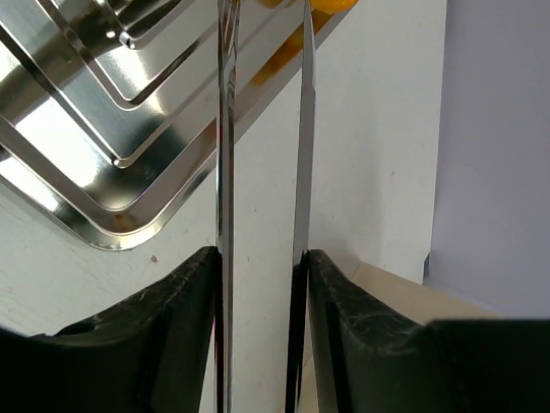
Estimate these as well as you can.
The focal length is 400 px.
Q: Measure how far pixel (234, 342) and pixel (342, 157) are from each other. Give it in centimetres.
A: About 22.1 cm, straight-line.
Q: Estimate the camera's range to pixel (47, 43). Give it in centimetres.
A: It's 17.2 cm away.
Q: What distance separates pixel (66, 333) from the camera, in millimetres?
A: Somewhere near 73 mm.
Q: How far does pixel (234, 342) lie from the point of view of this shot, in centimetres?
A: The depth is 38.5 cm.
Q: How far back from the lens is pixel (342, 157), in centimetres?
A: 43.3 cm from the camera.
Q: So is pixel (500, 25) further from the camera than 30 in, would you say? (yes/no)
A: no
